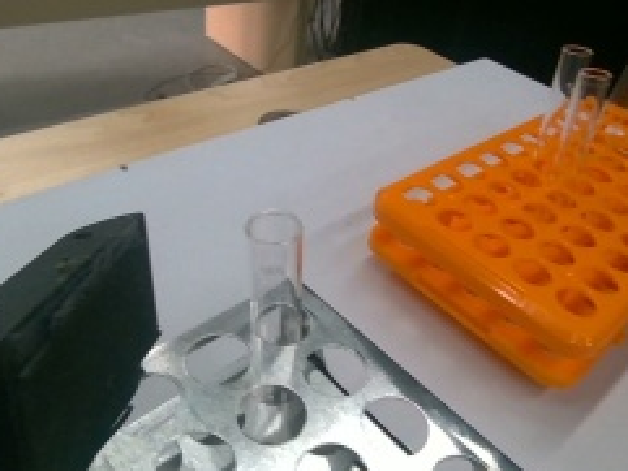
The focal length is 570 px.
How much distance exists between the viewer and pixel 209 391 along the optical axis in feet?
0.505

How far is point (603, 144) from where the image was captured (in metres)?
0.350

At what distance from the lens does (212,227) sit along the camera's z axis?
32.1cm

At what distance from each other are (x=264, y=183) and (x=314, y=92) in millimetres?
183

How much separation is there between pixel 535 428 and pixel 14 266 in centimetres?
25.4

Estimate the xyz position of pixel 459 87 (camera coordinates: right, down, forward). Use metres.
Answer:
(0.134, -0.136, 0.509)

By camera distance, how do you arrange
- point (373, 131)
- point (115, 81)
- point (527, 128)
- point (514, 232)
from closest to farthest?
point (514, 232), point (527, 128), point (373, 131), point (115, 81)

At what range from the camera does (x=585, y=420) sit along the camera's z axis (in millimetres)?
247

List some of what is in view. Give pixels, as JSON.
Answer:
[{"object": "clear glass test tube", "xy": [274, 274]}]

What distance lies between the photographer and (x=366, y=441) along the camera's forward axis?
0.482ft

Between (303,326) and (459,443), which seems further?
(303,326)

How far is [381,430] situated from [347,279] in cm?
15.3

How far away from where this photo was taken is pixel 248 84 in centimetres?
51.2

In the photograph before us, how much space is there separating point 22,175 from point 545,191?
32.0 centimetres

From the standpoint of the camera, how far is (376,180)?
37.6 centimetres

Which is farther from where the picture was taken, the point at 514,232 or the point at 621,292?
the point at 514,232

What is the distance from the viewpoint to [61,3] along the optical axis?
4.572 feet

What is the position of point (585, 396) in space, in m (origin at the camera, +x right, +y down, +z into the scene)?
(0.126, 0.075, 0.256)
